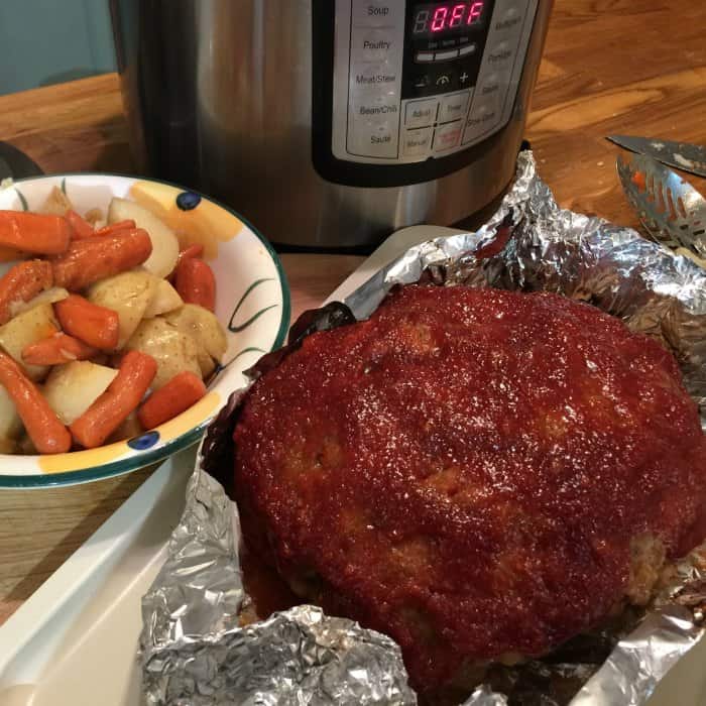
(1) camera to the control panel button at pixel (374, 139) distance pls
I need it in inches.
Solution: Roughly 25.2 inches.
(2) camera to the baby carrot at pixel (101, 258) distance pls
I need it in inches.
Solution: Roughly 24.0 inches.
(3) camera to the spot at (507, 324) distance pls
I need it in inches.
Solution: Roughly 20.5 inches.
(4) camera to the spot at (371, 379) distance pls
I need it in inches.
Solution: Roughly 19.7 inches.
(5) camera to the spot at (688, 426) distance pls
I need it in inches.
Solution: Roughly 19.9 inches.
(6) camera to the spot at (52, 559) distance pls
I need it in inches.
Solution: Roughly 21.8 inches.
